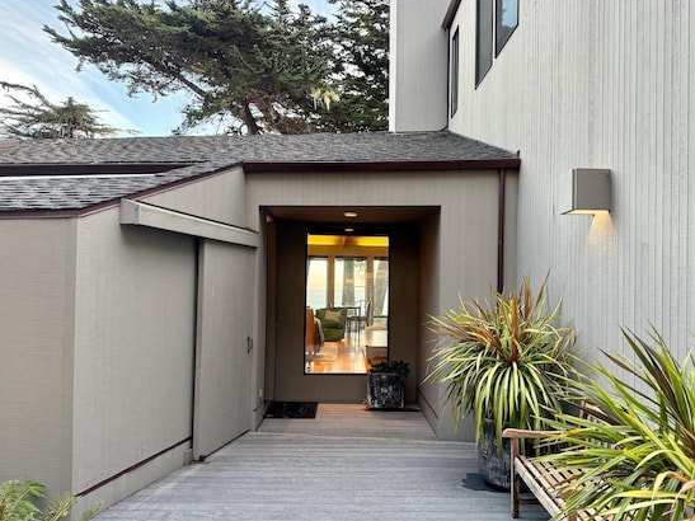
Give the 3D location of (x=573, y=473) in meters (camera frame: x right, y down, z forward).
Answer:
(1.38, 1.30, 2.84)

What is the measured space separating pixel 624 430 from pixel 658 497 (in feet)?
1.26

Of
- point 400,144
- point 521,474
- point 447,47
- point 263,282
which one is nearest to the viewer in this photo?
point 521,474

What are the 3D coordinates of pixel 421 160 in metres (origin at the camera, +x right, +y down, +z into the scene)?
(0.80, -1.08, 5.21)

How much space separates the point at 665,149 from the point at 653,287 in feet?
2.53

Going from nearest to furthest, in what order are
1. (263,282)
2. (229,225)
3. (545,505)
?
1. (545,505)
2. (229,225)
3. (263,282)

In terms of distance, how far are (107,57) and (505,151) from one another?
12.7 meters

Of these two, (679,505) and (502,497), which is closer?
(679,505)

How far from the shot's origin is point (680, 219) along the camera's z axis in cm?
246

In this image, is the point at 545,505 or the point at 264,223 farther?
the point at 264,223

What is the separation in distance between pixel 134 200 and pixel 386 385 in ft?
14.5

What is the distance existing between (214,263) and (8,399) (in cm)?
201

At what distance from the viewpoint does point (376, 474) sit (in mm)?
4027

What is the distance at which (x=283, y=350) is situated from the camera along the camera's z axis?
7249mm

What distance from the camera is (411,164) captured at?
523 centimetres

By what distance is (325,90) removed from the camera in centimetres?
1421

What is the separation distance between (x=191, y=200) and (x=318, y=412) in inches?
140

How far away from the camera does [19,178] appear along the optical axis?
5.65 m

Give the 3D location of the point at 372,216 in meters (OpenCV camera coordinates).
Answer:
(0.35, -0.59, 6.56)

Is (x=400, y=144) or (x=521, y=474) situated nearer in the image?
(x=521, y=474)

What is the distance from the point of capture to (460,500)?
3.51 meters

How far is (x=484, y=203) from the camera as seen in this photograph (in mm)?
5210

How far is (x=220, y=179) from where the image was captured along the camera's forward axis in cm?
489
